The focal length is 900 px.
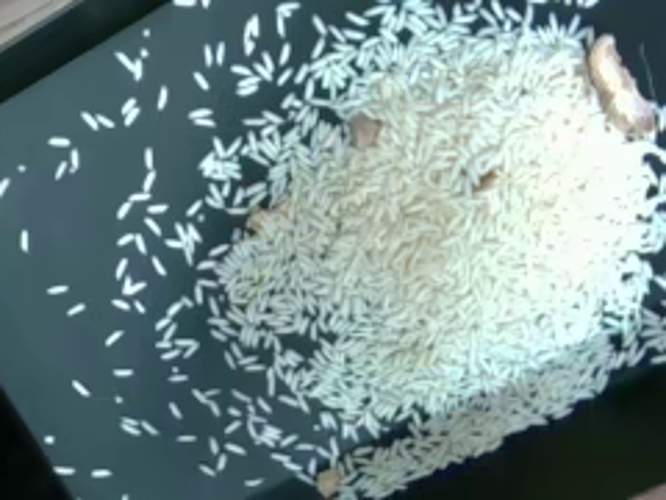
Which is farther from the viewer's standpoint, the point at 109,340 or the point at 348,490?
the point at 348,490

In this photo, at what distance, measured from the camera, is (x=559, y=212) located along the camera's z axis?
0.285 metres

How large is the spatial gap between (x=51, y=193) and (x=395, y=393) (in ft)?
0.407

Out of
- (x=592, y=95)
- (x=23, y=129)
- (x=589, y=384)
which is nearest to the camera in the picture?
(x=23, y=129)

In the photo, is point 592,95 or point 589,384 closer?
point 592,95

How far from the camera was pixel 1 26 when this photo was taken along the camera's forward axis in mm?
255

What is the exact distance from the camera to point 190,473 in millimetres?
291

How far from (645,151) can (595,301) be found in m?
0.046

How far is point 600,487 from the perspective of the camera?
27.8 centimetres

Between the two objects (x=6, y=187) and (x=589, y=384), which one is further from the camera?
(x=589, y=384)

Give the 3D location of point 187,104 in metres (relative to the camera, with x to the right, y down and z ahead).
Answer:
(-0.043, -0.043, 0.264)

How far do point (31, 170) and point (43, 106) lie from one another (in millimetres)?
20

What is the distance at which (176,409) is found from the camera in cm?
28.5

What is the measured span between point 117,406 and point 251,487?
2.03 inches

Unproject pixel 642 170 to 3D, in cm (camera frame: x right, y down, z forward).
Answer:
(8.6, -2.2, 28.7)

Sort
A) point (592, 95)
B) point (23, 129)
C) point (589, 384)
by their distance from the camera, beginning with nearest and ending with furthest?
point (23, 129) < point (592, 95) < point (589, 384)

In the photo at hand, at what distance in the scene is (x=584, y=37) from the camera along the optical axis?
0.906 feet

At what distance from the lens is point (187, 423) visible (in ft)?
0.940

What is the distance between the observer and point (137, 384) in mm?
281

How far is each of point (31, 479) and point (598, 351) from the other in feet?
0.594

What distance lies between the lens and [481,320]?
290 mm

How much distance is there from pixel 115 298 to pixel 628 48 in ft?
0.539

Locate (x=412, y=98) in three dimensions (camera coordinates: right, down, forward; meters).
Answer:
(0.021, -0.043, 0.272)
